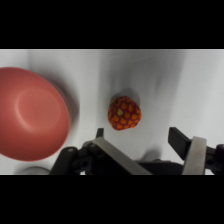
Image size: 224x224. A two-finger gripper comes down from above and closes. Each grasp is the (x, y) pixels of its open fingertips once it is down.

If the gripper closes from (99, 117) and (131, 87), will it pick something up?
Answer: No

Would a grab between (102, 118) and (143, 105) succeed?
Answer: Yes

